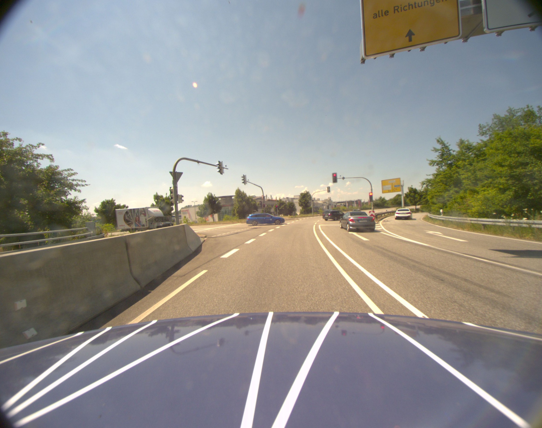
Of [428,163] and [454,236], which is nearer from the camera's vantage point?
[454,236]

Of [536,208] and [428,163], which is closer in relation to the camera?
[536,208]

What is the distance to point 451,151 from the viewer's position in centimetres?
2369

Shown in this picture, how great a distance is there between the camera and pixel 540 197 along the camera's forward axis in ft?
34.7

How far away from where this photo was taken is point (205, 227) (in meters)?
27.5

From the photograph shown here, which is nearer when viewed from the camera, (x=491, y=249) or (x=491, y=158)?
(x=491, y=249)

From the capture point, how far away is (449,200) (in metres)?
20.8

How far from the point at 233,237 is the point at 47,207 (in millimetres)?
8976

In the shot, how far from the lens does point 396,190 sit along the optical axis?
161ft

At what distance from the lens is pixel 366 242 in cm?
942

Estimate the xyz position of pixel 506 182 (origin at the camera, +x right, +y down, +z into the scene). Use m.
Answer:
(14.08, -1.89, 11.60)

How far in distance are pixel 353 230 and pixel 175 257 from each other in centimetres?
1241

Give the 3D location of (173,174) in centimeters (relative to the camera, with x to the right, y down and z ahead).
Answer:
(-641, -258, 1273)

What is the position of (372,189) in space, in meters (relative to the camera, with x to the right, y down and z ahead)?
(12.78, -3.09, 24.43)

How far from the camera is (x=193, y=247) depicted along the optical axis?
850 centimetres

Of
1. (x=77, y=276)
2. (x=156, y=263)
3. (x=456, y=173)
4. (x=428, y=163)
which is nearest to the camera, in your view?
(x=77, y=276)

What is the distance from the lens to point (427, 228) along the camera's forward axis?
14.4m

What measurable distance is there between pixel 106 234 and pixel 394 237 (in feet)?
59.1

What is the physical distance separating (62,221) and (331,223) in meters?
21.7

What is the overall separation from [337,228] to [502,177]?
35.0 ft

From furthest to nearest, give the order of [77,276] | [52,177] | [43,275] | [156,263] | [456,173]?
[456,173]
[52,177]
[156,263]
[77,276]
[43,275]

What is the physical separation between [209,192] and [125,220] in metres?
27.5

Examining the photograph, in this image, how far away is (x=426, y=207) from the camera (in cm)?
6018
